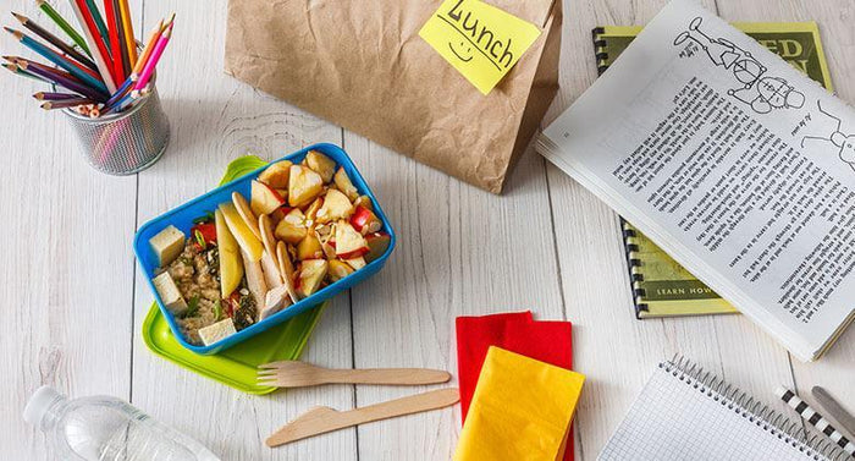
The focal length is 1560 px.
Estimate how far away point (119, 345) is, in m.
1.326
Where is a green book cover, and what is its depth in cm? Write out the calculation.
Position in the image: (641, 252)
Edges: (641, 318), (754, 25)
Apparent size = sqrt((754 - 641)^2 + (318 - 25)^2) = 314 px
Physical size ≈ 27.8 cm
Depth = focal length * physical size / apparent size = 1560 * 27.8 / 314 = 138.1 cm
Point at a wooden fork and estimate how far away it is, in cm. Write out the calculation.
Position in the image: (343, 376)
Edges: (258, 373), (448, 376)
Apparent size = sqrt((448 - 258)^2 + (376 - 373)^2) = 190 px
Physical size ≈ 16.1 cm
Depth = focal length * physical size / apparent size = 1560 * 16.1 / 190 = 132.2 cm
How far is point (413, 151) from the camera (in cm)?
140.2
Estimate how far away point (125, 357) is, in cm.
132.2
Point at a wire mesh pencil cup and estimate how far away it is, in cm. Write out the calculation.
Position in the image: (123, 136)
Edges: (80, 147), (169, 125)
Apparent size = sqrt((169 - 80)^2 + (147 - 125)^2) = 92 px
Physical size ≈ 8.0 cm
Depth = focal length * physical size / apparent size = 1560 * 8.0 / 92 = 135.7 cm
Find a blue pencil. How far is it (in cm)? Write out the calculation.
Position in the image: (58, 59)
Edges: (4, 27), (106, 89)
Apparent size = sqrt((106 - 4)^2 + (89 - 27)^2) = 119 px
Physical size ≈ 9.7 cm
Depth = focal length * physical size / apparent size = 1560 * 9.7 / 119 = 127.2 cm
